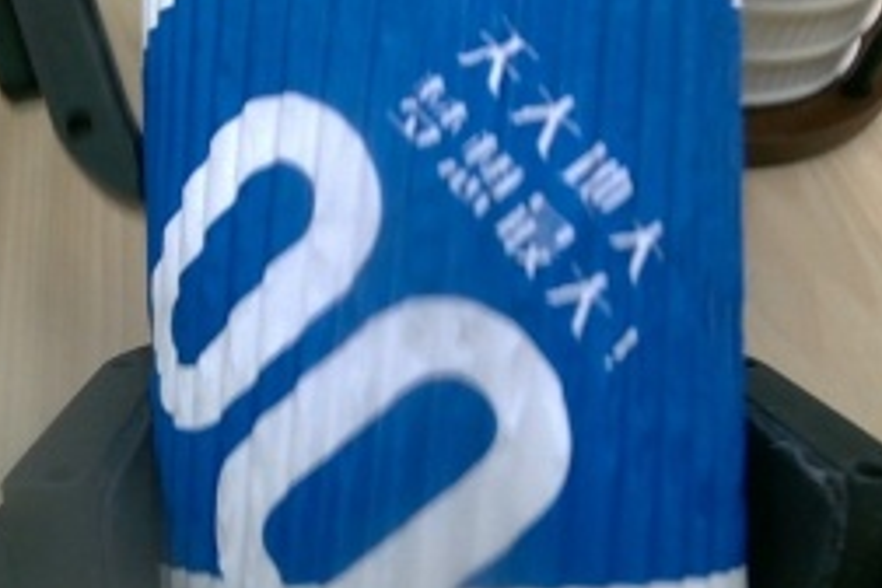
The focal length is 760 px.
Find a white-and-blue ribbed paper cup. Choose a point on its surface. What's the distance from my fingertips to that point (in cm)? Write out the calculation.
Where the fingertips would meet: at (416, 389), depth ≈ 11.2 cm
White-and-blue ribbed paper cup: at (446, 152), depth ≈ 6.0 cm
Forward = object depth − fingertip depth = 6.0 − 11.2 = -5.2 cm
Right of the fingertips ≈ -0.2 cm
Down from the fingertips ≈ -2.2 cm
Total distance = √(forward² + right² + down²) = √((-5.2)² + (-0.2)² + (-2.2)²) = 5.6 cm
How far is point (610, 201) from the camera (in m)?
0.061
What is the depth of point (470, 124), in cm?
6.0
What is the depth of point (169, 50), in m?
0.070
